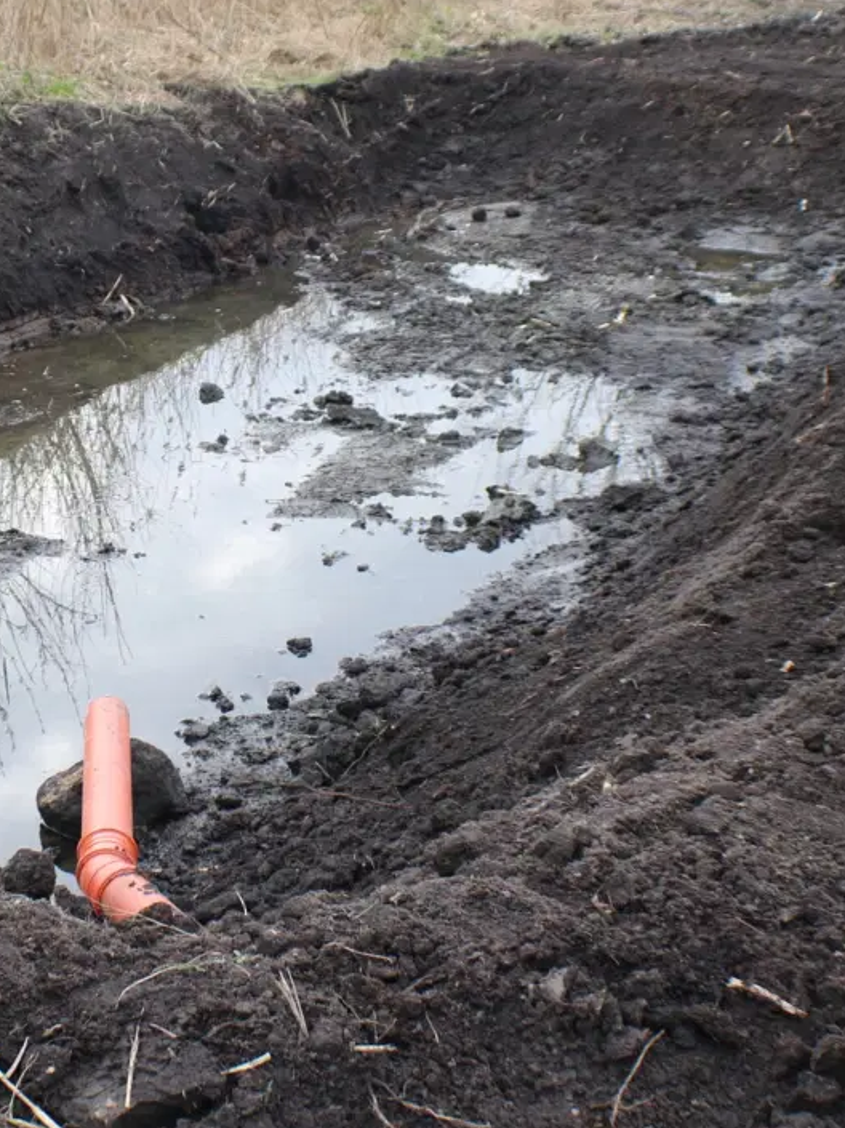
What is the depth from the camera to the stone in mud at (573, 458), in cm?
567.6
